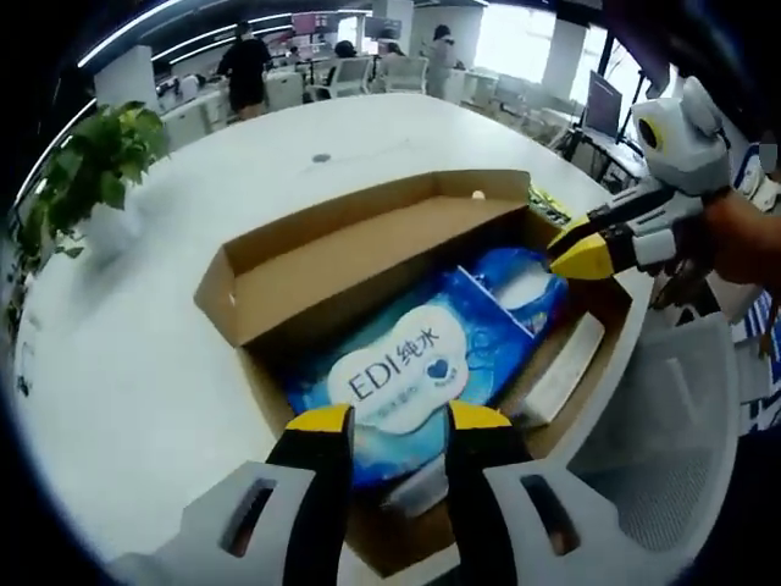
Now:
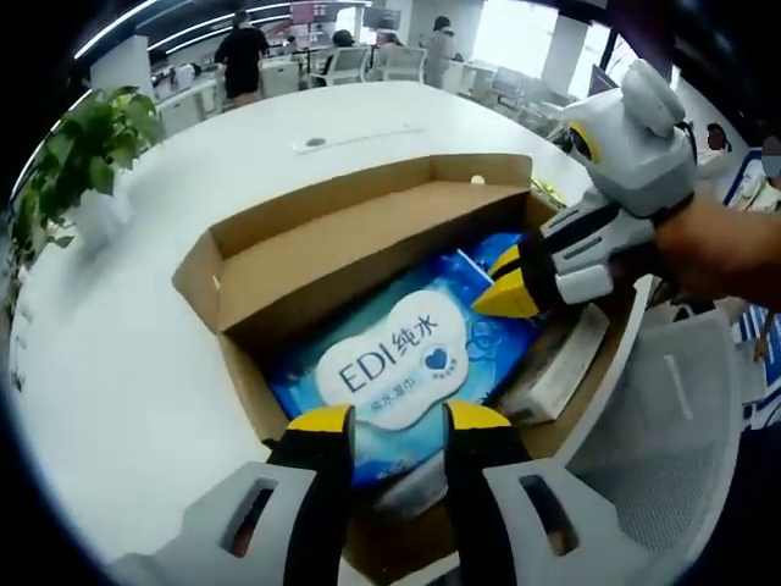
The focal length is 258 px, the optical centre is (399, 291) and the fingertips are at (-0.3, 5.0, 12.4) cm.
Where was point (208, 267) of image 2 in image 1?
[224, 285]
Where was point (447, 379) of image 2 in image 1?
[448, 387]
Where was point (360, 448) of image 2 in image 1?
[365, 451]
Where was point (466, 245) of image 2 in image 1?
[466, 262]
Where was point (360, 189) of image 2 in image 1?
[366, 206]
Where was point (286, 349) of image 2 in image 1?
[298, 361]
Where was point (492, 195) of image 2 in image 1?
[492, 211]
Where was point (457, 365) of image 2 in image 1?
[457, 374]
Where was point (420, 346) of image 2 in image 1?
[422, 357]
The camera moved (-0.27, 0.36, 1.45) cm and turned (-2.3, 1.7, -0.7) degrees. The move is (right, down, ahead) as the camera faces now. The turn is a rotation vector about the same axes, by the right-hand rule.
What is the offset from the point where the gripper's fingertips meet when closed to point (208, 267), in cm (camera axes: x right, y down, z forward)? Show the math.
In image 1: (224, 285)
Lens distortion: too large to triangulate
Estimated depth: about 15.3 cm
Right of the camera: about -14.3 cm
Down from the camera: about -1.8 cm
Offset = (right, down, depth) - fingertips = (-14.3, -1.8, 15.3) - (-0.3, 5.0, 12.4) = (-14.0, -6.8, 2.9) cm
Would closing now pinch that exact spot? no
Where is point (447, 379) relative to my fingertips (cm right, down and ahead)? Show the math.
In image 1: (448, 387)
Lens distortion: small
Without the rotation = (448, 387) rotated by (2.3, -1.7, 0.7) degrees = (438, 375)
Shift in x = 438 - 447 = -9 px, too small to triangulate
Estimated depth: about 16.2 cm
Right of the camera: about 3.1 cm
Down from the camera: about 5.8 cm
Offset = (right, down, depth) - fingertips = (3.1, 5.8, 16.2) - (-0.3, 5.0, 12.4) = (3.4, 0.8, 3.8) cm
Would closing now pinch that exact spot? no
